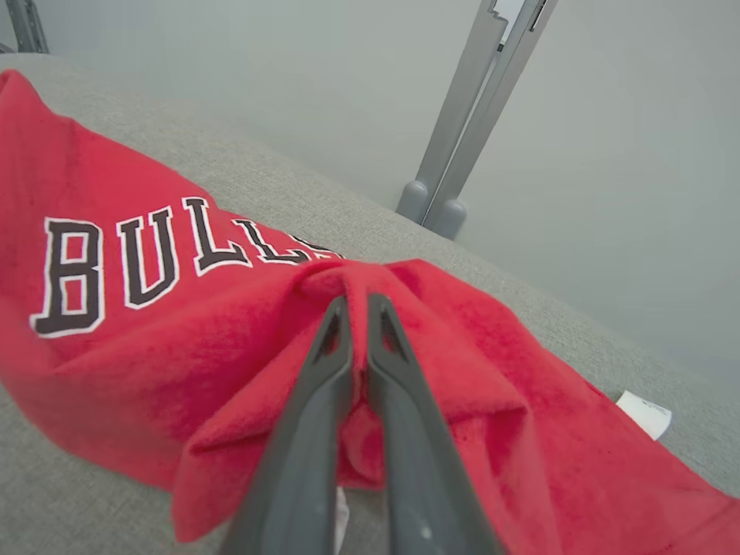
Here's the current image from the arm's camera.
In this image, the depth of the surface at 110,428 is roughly 11.5 cm.
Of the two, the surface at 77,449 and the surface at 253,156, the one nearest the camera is the surface at 77,449.
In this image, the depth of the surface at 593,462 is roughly 17.8 cm.
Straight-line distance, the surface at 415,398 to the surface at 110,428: 10.4 cm.
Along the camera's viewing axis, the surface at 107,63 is 75.0 cm out.
